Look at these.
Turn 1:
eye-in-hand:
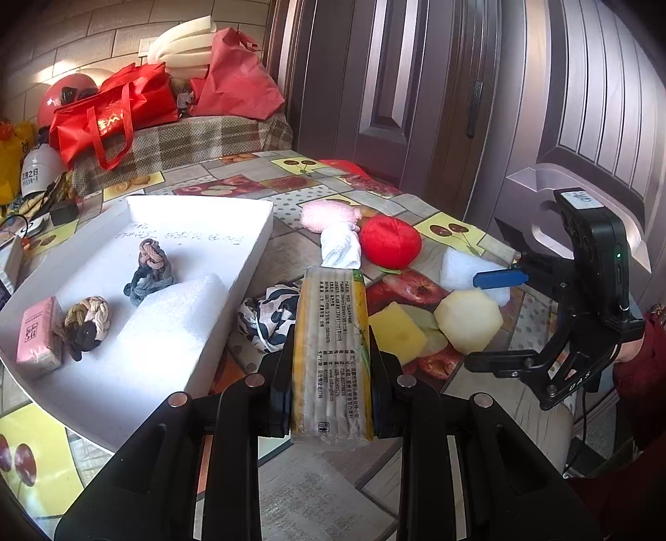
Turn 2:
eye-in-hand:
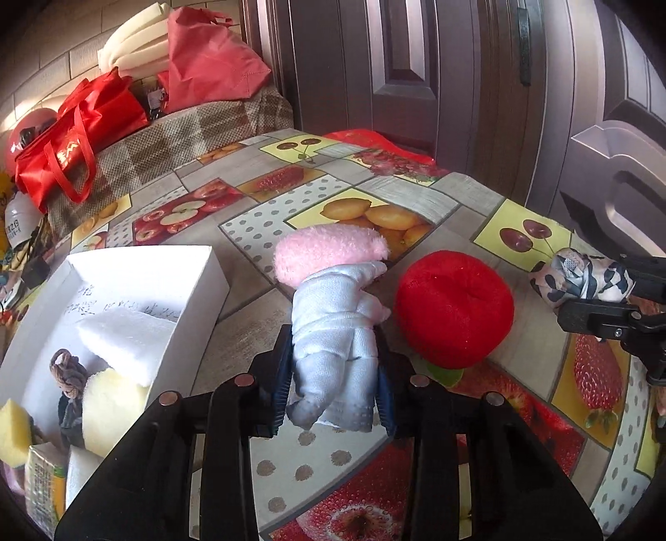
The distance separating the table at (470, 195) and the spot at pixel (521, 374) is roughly 0.221 m.
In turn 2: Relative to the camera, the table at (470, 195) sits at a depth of 0.266 m.
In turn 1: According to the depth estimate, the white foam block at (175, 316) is 0.129 m from the camera.
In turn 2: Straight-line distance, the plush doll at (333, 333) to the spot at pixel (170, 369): 0.093 m.
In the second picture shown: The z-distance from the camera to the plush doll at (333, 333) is 0.091 m.
